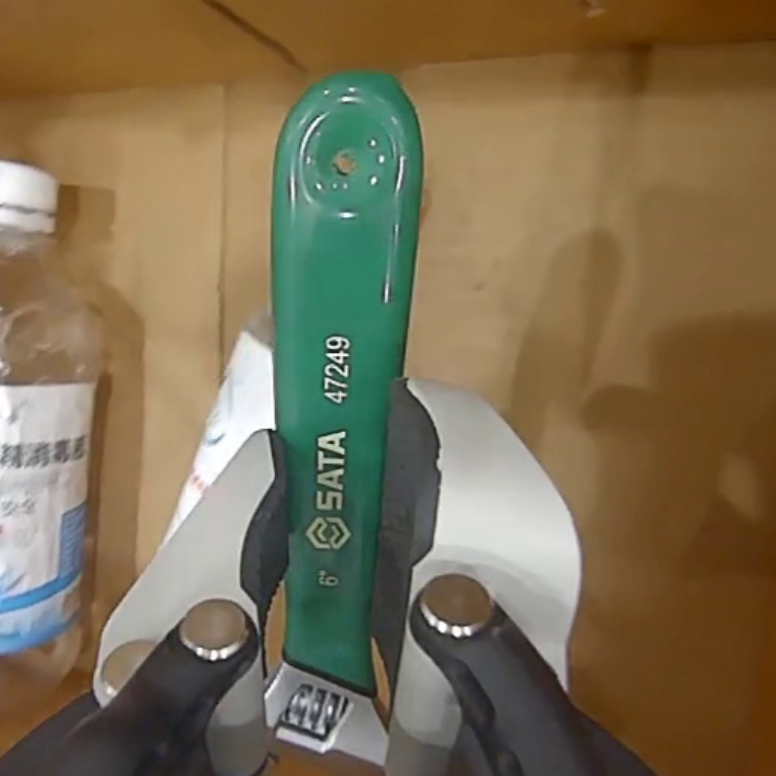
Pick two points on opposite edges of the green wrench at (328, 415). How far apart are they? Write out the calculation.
Real size ≈ 10.6 cm
Opposite edges: (308, 670), (356, 73)
Apparent size = √((356 − 308)² + (670 − 73)²) = 599 px
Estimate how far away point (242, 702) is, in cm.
8.8
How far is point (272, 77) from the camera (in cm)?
21.6
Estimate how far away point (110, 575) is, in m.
0.276
